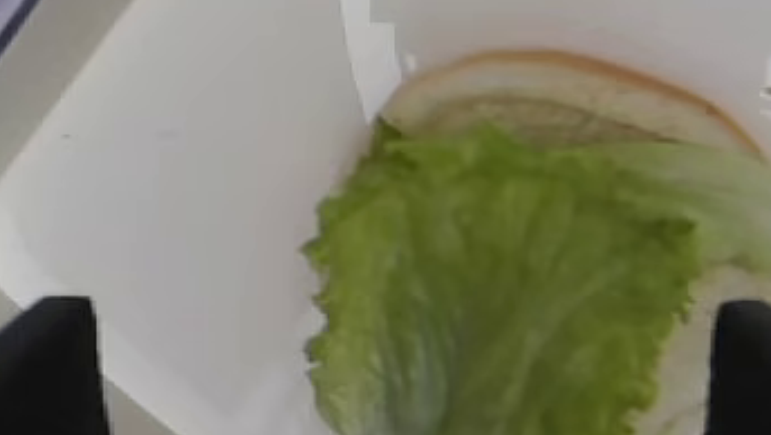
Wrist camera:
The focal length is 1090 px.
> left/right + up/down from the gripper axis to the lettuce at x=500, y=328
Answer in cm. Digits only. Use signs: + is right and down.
[+1.6, +3.1]
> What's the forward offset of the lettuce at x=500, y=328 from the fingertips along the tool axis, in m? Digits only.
0.056
